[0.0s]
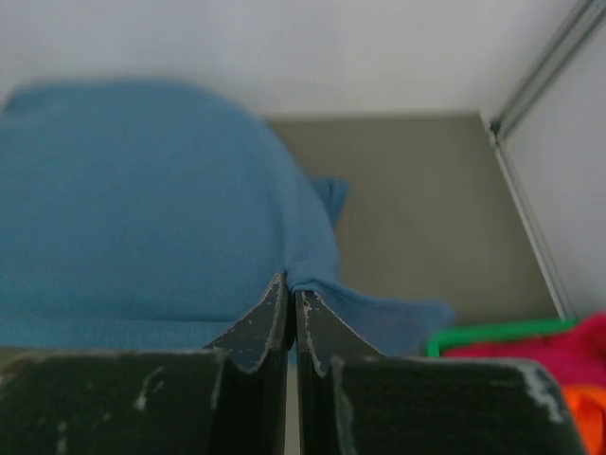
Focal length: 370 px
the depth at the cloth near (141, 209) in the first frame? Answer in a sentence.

The cloth near (141, 209) in the first frame sits about 0.393 metres away.

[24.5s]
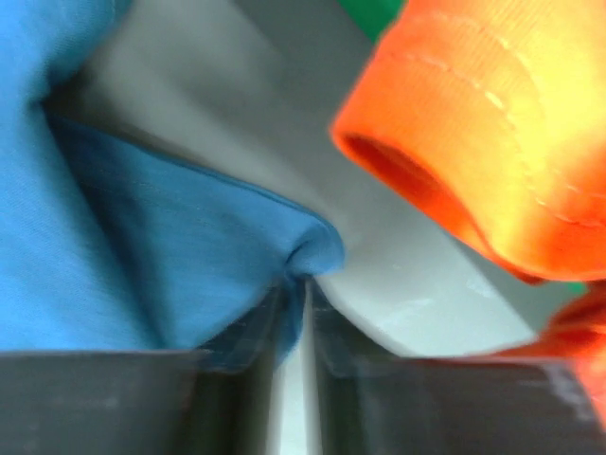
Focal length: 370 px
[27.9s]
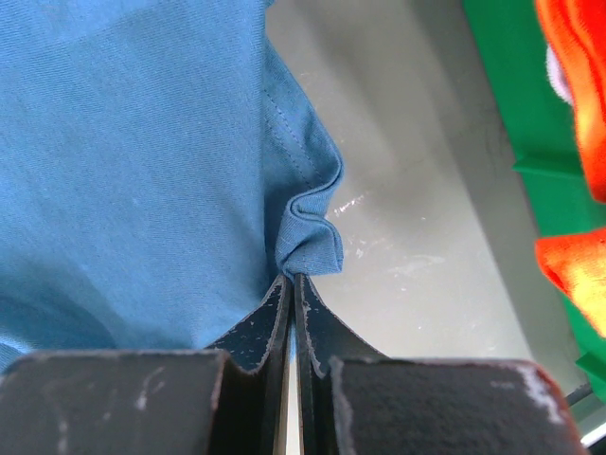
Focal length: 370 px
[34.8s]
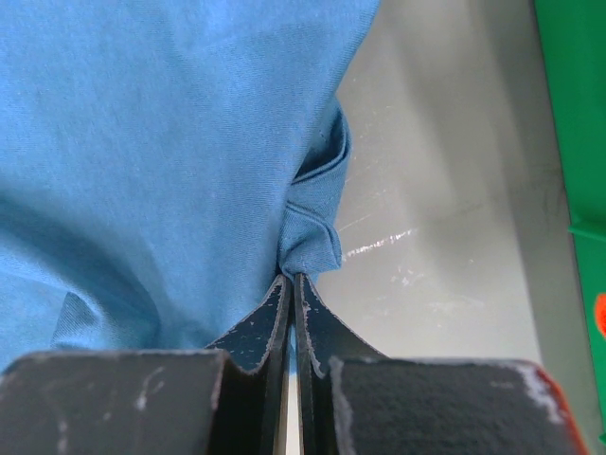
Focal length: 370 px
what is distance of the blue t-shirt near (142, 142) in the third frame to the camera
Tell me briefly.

0.143 metres from the camera.

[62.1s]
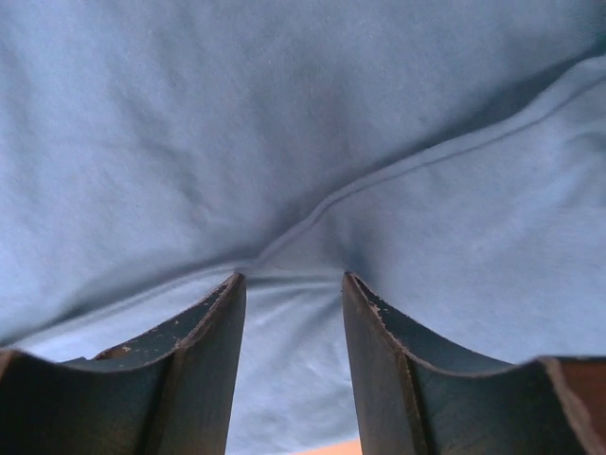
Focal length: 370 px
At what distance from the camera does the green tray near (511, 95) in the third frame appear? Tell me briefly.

0.146 metres.

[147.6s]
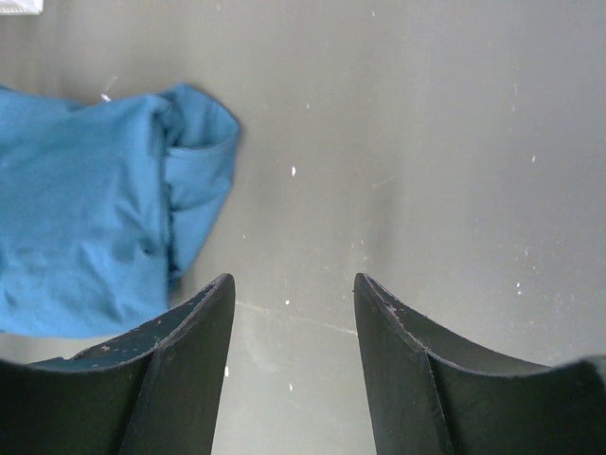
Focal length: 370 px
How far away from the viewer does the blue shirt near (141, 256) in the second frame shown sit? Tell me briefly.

Looks like 0.153 metres.

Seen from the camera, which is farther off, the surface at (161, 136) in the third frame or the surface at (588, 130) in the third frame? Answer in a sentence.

That would be the surface at (161, 136) in the third frame.

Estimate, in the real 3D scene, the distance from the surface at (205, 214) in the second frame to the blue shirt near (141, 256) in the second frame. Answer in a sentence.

It comes to 0.033 metres.

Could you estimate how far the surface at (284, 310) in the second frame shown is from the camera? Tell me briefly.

Around 0.105 metres.

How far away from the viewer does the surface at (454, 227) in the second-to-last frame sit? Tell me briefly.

Close to 0.128 metres.

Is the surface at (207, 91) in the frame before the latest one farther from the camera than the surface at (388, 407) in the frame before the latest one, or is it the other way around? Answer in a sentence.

The surface at (207, 91) in the frame before the latest one is deeper.

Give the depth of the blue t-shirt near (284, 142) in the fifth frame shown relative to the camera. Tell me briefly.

Estimated at 0.130 metres.

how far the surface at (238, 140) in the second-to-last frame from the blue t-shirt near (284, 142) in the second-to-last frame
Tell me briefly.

Looks like 0.017 metres.

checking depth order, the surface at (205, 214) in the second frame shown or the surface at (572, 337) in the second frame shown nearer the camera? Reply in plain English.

Should be the surface at (572, 337) in the second frame shown.

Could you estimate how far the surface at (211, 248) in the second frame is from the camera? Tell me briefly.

Close to 0.155 metres.

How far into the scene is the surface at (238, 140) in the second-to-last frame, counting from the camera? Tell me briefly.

Roughly 0.132 metres.

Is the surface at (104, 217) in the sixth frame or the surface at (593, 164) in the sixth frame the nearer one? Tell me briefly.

Going with the surface at (593, 164) in the sixth frame.

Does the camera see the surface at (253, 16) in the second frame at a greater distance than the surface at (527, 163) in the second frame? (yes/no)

Yes

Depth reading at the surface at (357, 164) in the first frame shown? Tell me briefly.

Maybe 0.541 metres.

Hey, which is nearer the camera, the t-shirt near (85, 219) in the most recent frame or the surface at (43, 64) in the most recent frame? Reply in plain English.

The t-shirt near (85, 219) in the most recent frame, by the look of it.

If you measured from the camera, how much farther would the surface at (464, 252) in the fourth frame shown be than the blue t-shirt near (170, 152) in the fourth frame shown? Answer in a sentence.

I'd say 0.026 metres.

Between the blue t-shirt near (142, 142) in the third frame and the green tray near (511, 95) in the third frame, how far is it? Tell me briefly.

Just about 0.146 metres.

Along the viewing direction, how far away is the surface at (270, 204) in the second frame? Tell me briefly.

Approximately 0.145 metres.

